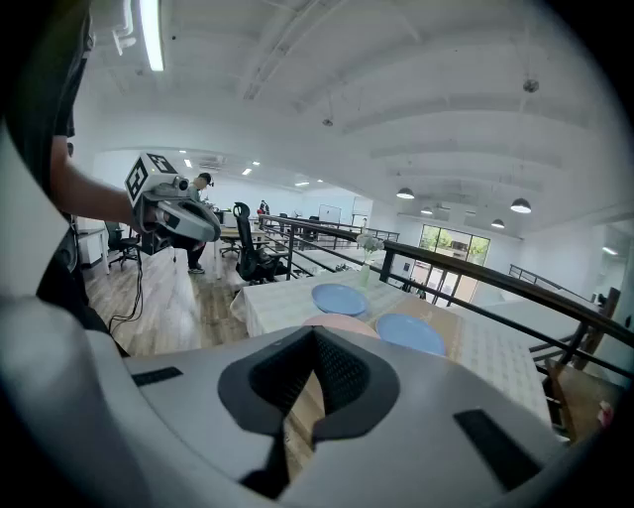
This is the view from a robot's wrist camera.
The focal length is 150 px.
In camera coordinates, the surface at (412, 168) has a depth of 12.3 ft.
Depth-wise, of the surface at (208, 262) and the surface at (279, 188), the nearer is the surface at (208, 262).
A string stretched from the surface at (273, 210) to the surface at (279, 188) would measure 2.9 ft.
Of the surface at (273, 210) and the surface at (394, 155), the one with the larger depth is the surface at (273, 210).
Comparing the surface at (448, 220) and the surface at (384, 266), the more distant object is the surface at (448, 220).
